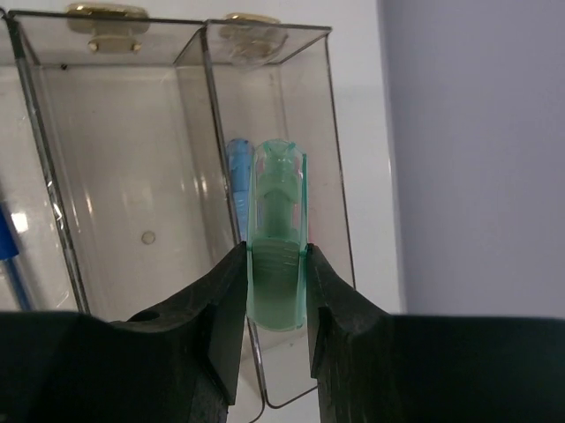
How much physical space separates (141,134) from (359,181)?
186mm

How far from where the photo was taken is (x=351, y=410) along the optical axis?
0.050m

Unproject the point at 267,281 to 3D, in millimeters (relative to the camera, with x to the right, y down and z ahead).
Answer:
(-9, 30, 143)

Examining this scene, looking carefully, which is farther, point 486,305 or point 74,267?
point 486,305

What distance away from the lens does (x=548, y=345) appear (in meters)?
0.032

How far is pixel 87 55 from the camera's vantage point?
0.627 feet

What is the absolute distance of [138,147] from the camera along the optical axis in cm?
22.0

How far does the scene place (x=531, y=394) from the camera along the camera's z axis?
2.9 centimetres

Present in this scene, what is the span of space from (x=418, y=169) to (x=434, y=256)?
9.4cm

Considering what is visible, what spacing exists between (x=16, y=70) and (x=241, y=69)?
0.133 m

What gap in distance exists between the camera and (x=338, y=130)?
0.984 feet

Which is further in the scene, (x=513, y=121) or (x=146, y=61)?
(x=513, y=121)

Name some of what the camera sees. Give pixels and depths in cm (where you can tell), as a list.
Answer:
- translucent green clip [278,264]: 14.0 cm
- clear tray [132,159]
- blue clip [237,172]: 25.0 cm
- divider wall [222,141]: 24.7 cm

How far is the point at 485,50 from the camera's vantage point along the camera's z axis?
283 millimetres

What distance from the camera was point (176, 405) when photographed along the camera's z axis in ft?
0.200

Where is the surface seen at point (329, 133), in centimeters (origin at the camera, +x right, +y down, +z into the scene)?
(3.4, -6.4, 29.5)

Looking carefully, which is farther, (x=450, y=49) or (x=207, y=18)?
(x=450, y=49)

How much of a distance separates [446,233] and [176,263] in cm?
26.0
